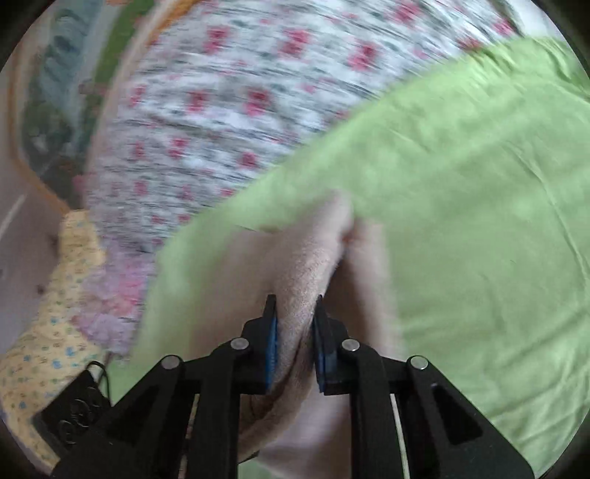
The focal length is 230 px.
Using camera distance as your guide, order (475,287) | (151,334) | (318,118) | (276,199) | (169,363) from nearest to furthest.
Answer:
(169,363) < (475,287) < (318,118) < (276,199) < (151,334)

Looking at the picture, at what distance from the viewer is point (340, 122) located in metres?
0.302

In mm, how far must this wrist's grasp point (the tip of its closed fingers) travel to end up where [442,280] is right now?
117

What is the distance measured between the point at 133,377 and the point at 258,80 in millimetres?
764

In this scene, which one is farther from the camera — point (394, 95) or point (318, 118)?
point (318, 118)

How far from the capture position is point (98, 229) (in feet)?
1.981

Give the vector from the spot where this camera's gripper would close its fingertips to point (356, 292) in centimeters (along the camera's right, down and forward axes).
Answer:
(4.3, -0.3, 2.2)

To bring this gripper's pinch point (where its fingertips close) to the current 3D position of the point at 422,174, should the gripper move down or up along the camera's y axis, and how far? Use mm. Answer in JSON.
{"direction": "up", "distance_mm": 110}

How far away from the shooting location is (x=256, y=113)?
1.015 feet

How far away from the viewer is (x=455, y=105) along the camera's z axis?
0.195 m

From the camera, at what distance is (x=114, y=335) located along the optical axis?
512mm

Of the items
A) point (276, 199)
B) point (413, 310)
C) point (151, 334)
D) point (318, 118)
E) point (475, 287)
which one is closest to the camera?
point (475, 287)

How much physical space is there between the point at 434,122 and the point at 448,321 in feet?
0.752

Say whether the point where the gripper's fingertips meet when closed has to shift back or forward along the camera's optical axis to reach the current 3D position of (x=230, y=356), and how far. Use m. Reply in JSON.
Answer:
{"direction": "back", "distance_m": 0.059}

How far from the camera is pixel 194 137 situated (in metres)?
0.344

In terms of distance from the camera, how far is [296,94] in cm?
28.3

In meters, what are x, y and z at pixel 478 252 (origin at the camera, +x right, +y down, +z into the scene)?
(0.144, 0.007, 0.134)

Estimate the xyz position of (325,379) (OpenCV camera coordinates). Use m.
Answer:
(0.011, 0.046, 0.067)

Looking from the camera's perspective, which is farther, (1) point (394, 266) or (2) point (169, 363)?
(1) point (394, 266)

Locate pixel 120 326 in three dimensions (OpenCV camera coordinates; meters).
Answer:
(-0.545, 0.262, 0.526)

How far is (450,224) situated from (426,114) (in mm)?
163

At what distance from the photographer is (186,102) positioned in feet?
0.956

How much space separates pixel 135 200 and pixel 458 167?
0.650 m

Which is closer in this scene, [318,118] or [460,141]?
[460,141]

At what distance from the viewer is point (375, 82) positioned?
263 millimetres

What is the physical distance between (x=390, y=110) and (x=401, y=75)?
0.077 meters

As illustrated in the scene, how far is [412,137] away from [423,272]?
0.169 metres
